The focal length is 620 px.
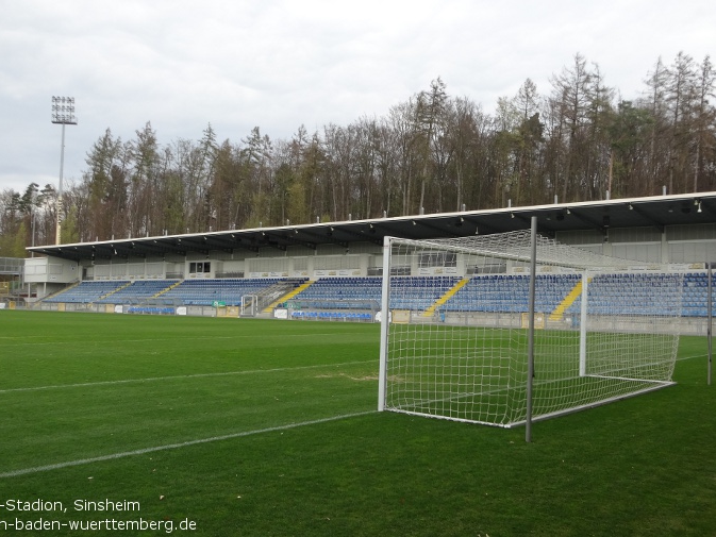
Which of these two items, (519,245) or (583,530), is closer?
(583,530)

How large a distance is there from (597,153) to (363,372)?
41.3 meters

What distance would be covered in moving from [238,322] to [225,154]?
35006mm

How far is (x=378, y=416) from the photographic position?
7.72 meters

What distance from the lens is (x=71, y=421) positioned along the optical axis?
7159mm

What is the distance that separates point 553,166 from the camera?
162 ft

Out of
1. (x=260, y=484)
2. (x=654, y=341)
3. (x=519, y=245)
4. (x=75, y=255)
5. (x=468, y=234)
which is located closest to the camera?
(x=260, y=484)

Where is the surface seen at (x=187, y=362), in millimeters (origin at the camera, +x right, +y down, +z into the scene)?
(-3734, 2054, 13644)

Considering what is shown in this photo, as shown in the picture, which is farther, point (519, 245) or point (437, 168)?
point (437, 168)

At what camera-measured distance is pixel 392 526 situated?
13.1ft

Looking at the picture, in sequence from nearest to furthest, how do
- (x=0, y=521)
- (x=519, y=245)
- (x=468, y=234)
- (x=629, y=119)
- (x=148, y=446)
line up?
1. (x=0, y=521)
2. (x=148, y=446)
3. (x=519, y=245)
4. (x=468, y=234)
5. (x=629, y=119)

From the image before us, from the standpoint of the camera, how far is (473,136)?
170 ft

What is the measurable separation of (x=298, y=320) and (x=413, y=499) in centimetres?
3389

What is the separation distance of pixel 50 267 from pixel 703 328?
60.1 metres

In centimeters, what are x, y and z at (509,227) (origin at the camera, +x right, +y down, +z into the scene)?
(931, -256, 3809)

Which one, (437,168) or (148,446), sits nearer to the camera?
(148,446)

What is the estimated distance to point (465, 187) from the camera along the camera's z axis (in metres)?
52.5

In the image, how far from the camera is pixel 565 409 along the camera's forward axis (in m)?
8.22

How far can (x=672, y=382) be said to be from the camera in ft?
36.8

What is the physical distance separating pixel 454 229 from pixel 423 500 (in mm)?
35855

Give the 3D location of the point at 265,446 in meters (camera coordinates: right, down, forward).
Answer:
(-0.91, 1.74, 6.09)

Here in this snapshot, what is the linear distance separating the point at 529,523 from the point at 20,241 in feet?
289

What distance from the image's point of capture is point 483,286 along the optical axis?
106 feet
